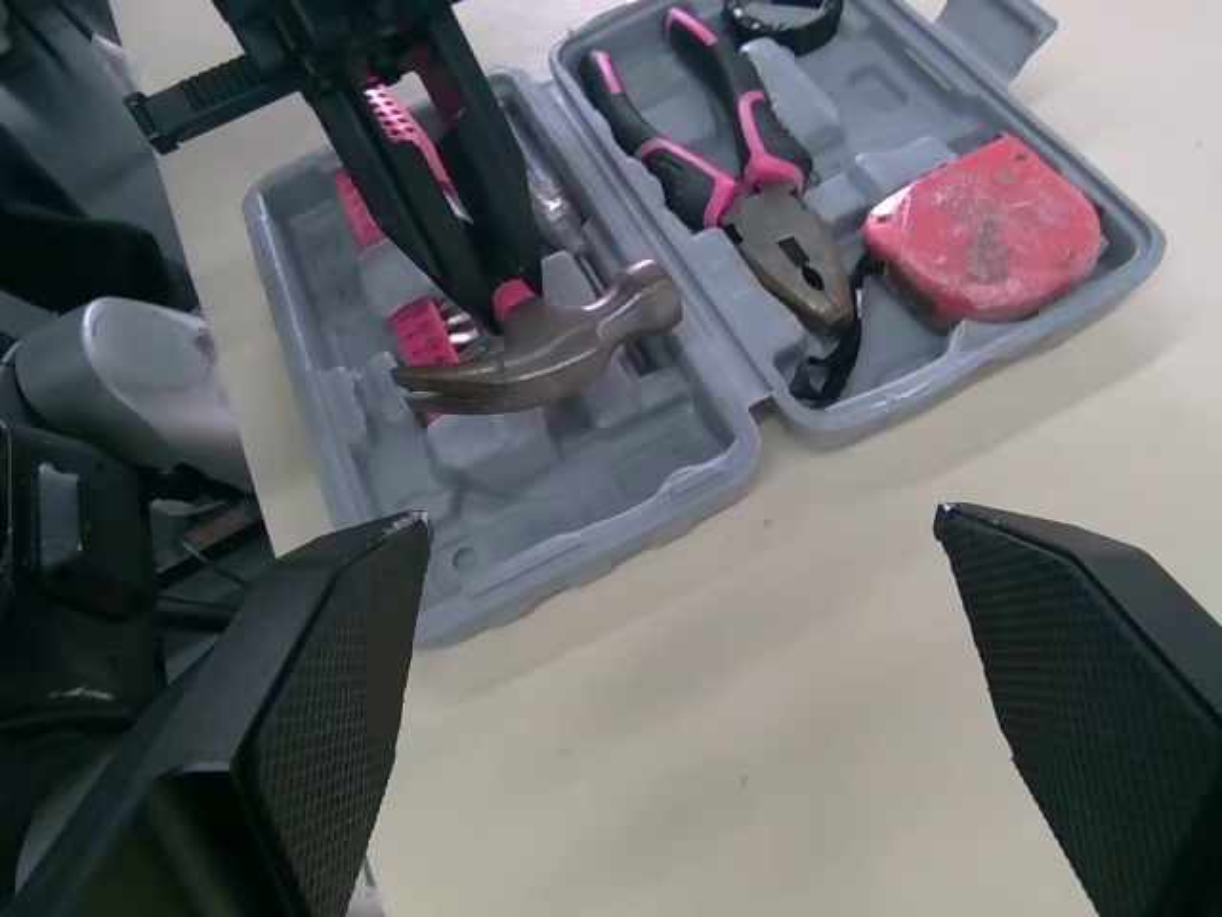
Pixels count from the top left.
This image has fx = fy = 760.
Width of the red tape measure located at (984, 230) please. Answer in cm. 5.8cm
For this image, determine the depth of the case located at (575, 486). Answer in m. 0.218m
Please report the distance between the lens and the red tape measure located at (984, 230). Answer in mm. 221mm
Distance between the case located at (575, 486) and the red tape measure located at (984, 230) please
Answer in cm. 14.1cm
